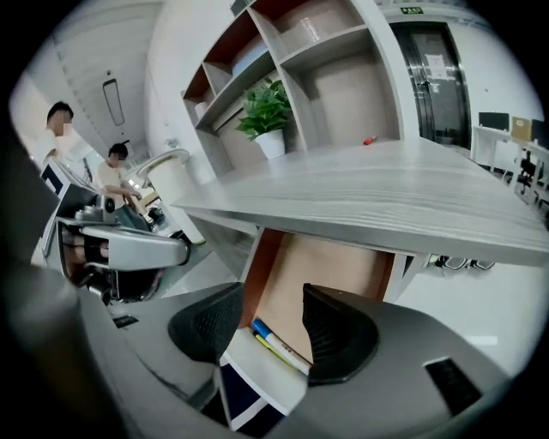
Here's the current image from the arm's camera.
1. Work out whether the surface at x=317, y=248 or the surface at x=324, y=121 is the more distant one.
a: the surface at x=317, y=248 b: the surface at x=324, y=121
b: the surface at x=324, y=121
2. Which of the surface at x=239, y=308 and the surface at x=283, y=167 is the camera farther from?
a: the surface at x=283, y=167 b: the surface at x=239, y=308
a: the surface at x=283, y=167
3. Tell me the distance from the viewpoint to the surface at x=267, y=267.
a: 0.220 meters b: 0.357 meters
a: 0.220 meters
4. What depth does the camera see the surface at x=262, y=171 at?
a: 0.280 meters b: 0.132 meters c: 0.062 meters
a: 0.280 meters
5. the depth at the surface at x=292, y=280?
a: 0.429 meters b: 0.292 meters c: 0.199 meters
c: 0.199 meters
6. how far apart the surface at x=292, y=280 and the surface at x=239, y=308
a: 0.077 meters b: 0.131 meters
b: 0.131 meters
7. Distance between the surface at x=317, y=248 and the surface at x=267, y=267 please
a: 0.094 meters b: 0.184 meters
a: 0.094 meters
